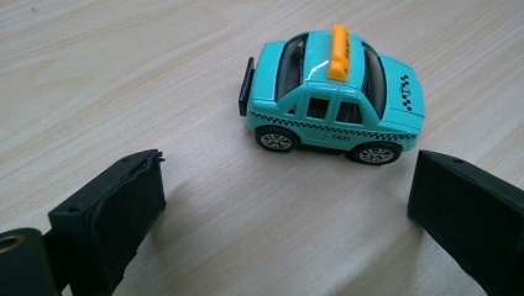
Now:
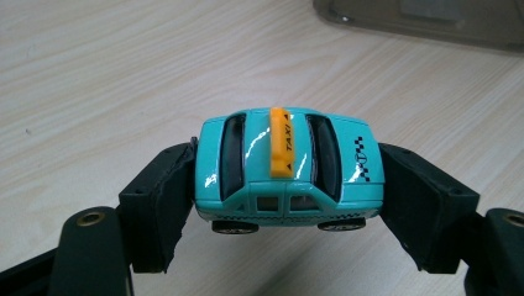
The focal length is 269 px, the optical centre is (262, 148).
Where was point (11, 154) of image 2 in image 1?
[16, 30]
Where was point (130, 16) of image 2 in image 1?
out of view
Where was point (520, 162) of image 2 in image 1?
out of view
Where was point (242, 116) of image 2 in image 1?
on the gripper
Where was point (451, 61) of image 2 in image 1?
out of view
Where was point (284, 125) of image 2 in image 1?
moved
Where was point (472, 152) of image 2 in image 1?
out of view
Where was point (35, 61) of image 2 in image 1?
out of view
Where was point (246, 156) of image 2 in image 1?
moved
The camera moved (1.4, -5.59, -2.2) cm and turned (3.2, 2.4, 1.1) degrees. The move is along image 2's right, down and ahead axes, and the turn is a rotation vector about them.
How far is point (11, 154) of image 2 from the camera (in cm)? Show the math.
Match in image 1: (16, 30)
Lens distortion: small
Without the rotation = (16, 30) rotated by (-3.2, -2.4, -1.1) degrees = (-2, 48)
Shift in y = 48 - 154 = -106 px
Pixels from centre = 48 - 148 = -100 px
Depth = (focal length · move down - pixels from centre · move ahead) / shift = (269 · (-5.59) - (-100) · (-2.2)) / (-106) = (-1503.71 - 220) / (-106) = -1723.71 / (-106) = 16.3 cm
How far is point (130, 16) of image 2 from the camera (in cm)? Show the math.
Match in image 1: out of view, so can't triangulate
Depth by eye ≈ 23.1 cm
